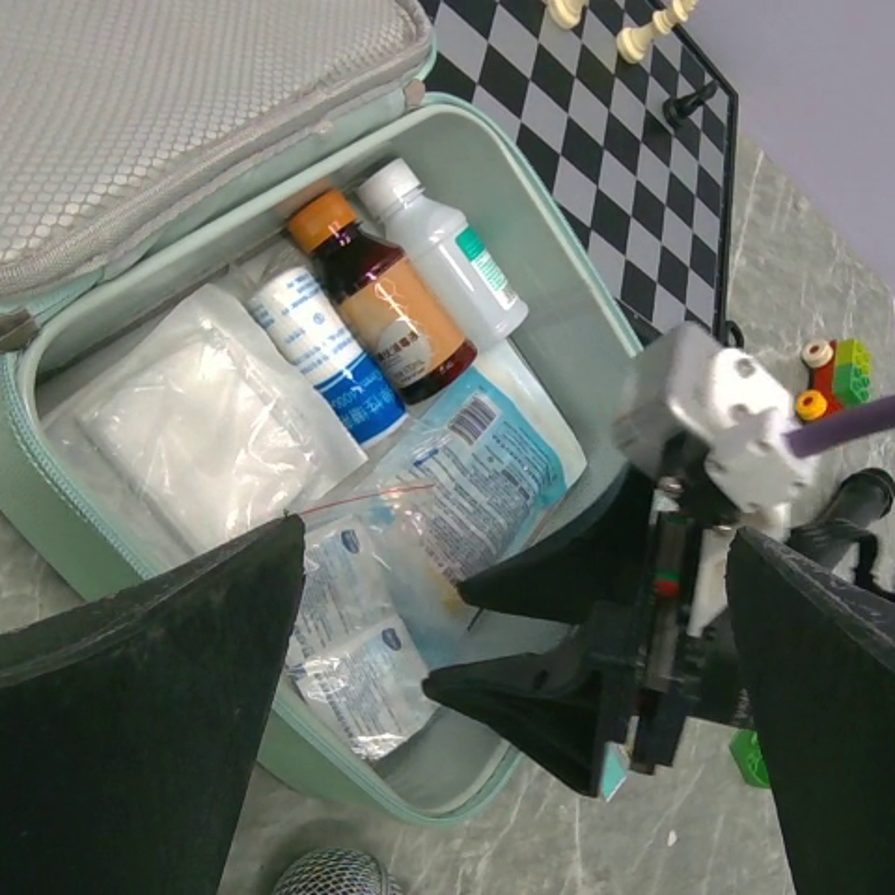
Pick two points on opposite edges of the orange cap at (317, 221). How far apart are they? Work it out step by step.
True span ≈ 2.8 cm
Opposite edges: (295, 238), (347, 201)
Span in the image = √((347 - 295)² + (238 - 201)²) = 64 px
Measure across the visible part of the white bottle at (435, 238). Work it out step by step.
True span ≈ 9.8 cm
Opposite edges: (381, 171), (510, 330)
Span in the image = √((510 - 381)² + (330 - 171)²) = 205 px
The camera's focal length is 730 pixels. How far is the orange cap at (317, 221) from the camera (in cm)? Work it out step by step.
Distance = focal length × true span / span in the image = 730 × 2.8 / 64 = 31.9 cm
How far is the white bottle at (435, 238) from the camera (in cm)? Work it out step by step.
Distance = focal length × true span / span in the image = 730 × 9.8 / 205 = 34.9 cm
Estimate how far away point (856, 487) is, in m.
0.69
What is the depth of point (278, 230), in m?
0.32
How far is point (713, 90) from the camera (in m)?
0.60
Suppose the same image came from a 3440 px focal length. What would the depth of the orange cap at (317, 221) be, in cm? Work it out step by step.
Distance = focal length × true span / span in the image = 3440 × 2.8 / 64 = 150.5 cm
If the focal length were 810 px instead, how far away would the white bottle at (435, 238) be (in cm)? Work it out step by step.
Distance = focal length × true span / span in the image = 810 × 9.8 / 205 = 38.7 cm
